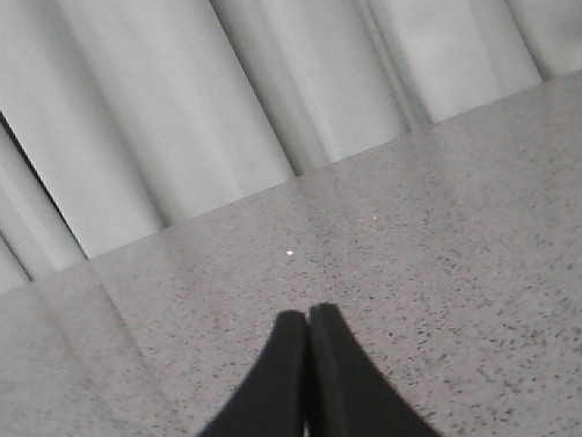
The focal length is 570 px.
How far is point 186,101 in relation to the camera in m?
0.63

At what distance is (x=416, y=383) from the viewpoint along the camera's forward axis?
25.9cm

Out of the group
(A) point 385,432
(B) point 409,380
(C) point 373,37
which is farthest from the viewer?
(C) point 373,37

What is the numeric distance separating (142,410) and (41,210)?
1.387ft

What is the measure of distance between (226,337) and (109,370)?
8.9 cm

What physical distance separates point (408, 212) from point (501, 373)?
20.3cm

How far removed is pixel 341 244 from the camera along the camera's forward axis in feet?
1.41

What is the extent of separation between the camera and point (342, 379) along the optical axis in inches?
3.38

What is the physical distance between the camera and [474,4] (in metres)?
0.57

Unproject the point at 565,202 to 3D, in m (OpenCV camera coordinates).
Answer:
(0.172, -0.010, 0.352)

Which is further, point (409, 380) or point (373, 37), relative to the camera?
point (373, 37)

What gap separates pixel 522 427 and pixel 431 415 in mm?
37

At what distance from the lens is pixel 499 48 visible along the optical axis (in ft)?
1.93

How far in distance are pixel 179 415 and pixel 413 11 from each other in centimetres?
45.9

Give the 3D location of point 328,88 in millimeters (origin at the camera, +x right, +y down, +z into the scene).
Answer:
(42, -143, 619)

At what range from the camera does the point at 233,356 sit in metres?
0.35

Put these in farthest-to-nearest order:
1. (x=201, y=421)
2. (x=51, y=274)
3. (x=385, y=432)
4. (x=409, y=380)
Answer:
(x=51, y=274)
(x=201, y=421)
(x=409, y=380)
(x=385, y=432)

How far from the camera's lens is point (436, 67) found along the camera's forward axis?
0.60m

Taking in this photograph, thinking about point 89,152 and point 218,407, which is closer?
point 218,407

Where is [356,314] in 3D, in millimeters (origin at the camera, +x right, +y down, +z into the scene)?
(38, 56, 332)

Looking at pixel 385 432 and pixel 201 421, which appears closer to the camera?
pixel 385 432

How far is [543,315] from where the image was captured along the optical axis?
10.44 inches

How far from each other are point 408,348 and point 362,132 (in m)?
0.39
